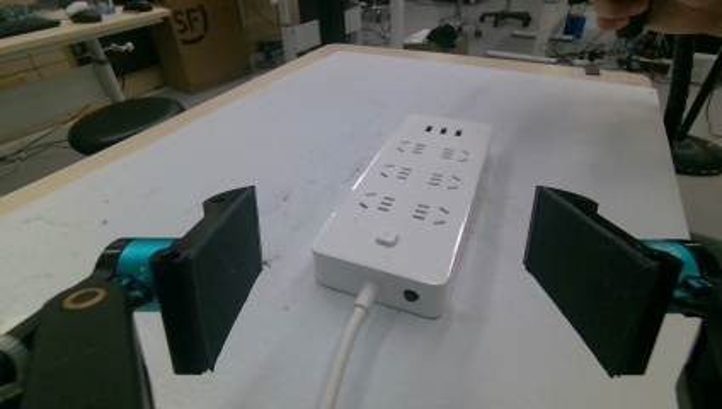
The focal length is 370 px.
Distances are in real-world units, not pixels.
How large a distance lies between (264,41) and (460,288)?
3059mm

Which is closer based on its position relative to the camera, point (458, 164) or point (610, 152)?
point (458, 164)

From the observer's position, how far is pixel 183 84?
2538 millimetres

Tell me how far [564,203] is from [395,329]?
5.71 inches

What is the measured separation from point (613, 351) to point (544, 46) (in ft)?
9.933

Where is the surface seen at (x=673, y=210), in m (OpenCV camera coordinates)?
(0.248, 0.006, 0.289)

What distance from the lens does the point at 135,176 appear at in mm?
357

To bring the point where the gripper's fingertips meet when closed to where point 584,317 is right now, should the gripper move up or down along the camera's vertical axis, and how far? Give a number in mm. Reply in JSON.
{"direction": "down", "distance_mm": 19}

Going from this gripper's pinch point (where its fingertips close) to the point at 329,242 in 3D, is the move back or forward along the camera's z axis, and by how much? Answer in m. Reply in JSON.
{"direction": "forward", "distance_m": 0.115}

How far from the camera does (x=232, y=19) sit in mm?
2558

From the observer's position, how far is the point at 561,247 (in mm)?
89

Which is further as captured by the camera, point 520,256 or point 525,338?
point 520,256

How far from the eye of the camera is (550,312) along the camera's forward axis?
216 millimetres

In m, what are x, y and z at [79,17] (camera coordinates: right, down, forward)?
(-0.949, -0.628, 1.239)

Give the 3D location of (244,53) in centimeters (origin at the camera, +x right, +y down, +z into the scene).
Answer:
(-85.5, -111.3, 273.2)

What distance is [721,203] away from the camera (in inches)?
53.15

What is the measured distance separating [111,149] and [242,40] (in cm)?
259.4

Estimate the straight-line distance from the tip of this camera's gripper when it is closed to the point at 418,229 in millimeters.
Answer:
127

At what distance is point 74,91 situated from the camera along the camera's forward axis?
162.6 cm

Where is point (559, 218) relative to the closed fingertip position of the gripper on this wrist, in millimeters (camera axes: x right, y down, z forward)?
(38, -3, -22)

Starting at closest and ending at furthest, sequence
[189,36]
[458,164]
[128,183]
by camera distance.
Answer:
[458,164], [128,183], [189,36]

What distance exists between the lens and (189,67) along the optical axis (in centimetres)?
243.6

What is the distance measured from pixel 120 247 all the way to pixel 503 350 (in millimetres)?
189

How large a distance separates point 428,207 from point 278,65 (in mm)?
2960

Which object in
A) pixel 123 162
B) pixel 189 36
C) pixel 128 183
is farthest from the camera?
pixel 189 36

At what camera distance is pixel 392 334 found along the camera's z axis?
208mm

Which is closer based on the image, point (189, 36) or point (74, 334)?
point (74, 334)
